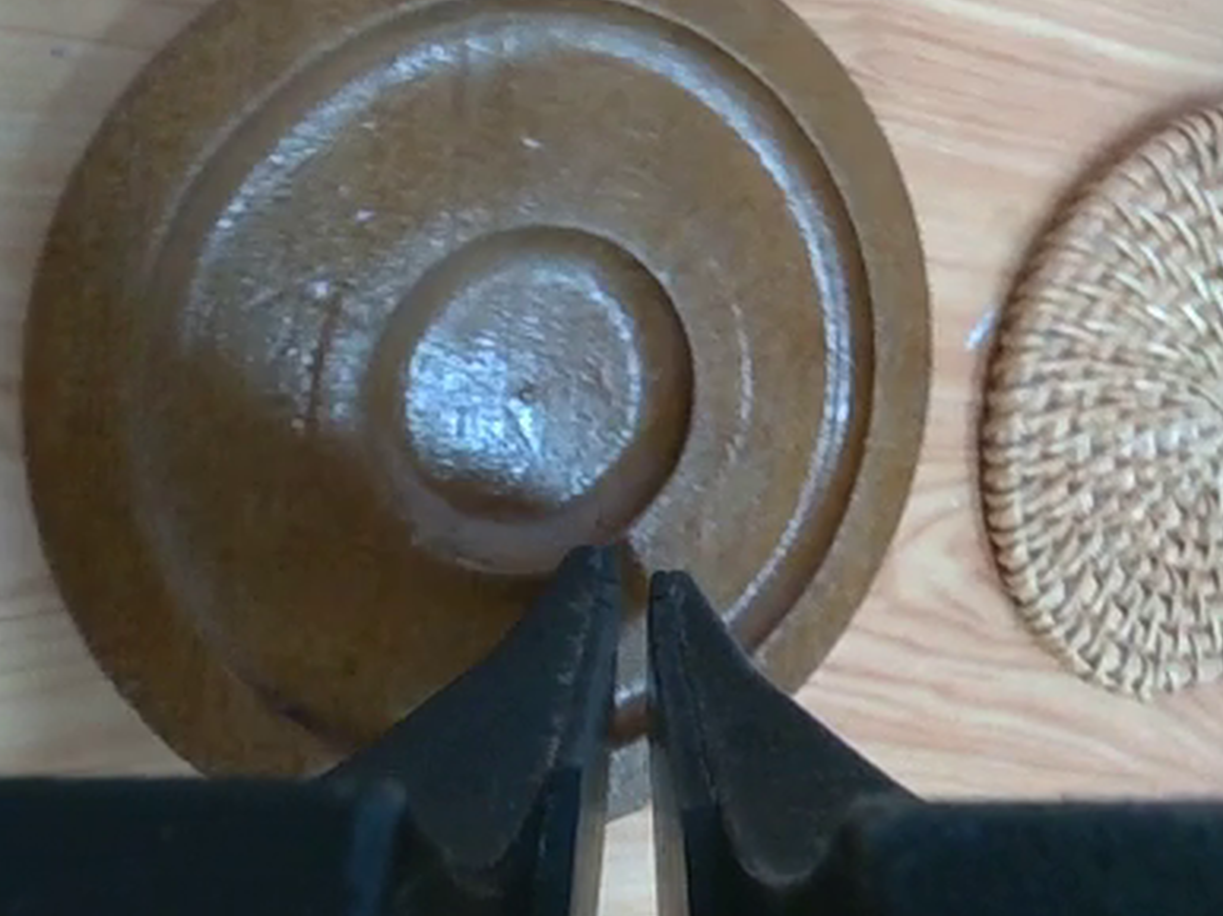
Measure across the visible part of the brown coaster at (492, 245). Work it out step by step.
True size ≈ 10.7 cm
Edge pixels: (26, 400), (915, 244)
Size in pixels = √((915 − 26)² + (400 − 244)²) = 903 px
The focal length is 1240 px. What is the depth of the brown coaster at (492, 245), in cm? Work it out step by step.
Distance from the camera = focal length × true size ÷ size in pixels = 1240 × 10.7 ÷ 903 = 14.7 cm
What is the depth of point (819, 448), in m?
0.16
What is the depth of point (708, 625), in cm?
11.6
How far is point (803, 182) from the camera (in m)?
0.15
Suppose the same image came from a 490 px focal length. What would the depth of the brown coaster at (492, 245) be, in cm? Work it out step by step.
Distance from the camera = focal length × true size ÷ size in pixels = 490 × 10.7 ÷ 903 = 5.8 cm
